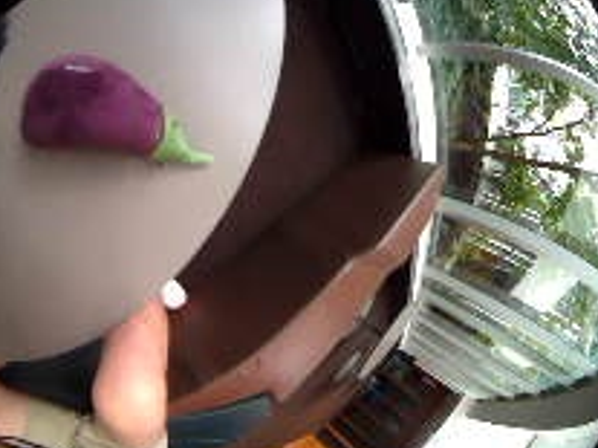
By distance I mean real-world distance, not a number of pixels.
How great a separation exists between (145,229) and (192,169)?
0.10 m

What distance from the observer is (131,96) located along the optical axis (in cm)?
13.9

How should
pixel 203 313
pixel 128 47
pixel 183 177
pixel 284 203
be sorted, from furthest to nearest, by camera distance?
1. pixel 284 203
2. pixel 203 313
3. pixel 183 177
4. pixel 128 47

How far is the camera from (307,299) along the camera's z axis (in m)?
0.68

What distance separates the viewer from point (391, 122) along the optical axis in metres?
1.09

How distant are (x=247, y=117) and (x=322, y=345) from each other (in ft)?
3.05

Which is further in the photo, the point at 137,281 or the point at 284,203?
the point at 284,203

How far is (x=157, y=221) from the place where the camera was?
0.24 meters

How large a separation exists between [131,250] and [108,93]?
0.19 m

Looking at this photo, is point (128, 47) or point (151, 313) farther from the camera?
point (151, 313)

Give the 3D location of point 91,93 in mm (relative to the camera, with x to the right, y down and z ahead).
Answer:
(-160, -104, 104)

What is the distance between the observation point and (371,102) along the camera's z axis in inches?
42.60

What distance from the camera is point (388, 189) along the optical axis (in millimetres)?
930

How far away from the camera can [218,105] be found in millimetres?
234

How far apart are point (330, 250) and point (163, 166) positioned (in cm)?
65.6

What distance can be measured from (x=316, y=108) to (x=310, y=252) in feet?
2.15

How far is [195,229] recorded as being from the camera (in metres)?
0.28

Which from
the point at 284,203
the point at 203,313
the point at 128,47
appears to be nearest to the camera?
the point at 128,47

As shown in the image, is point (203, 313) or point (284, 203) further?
point (284, 203)

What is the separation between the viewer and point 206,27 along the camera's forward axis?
18.0 cm

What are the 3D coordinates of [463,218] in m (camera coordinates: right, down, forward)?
(1.392, -0.040, 1.605)

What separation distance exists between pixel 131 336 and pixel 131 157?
27.0 centimetres

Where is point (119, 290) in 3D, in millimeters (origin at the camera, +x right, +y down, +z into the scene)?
(-242, 95, 229)
